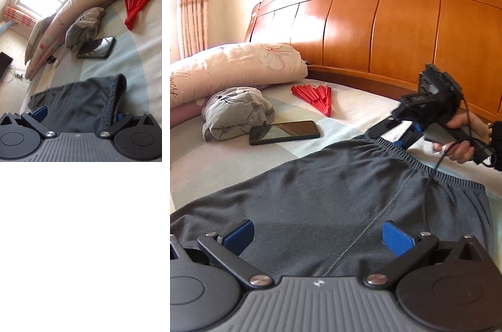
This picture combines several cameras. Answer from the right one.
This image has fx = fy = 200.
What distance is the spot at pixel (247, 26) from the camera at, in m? roughly 1.284 m
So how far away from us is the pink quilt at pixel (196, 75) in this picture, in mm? roughly 487 mm
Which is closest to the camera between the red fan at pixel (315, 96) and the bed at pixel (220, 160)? the bed
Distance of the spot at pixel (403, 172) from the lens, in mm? roughly 320 mm
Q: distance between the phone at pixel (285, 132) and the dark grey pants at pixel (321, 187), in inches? roughly 7.8 in
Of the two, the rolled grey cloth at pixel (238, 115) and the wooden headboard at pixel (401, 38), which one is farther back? the wooden headboard
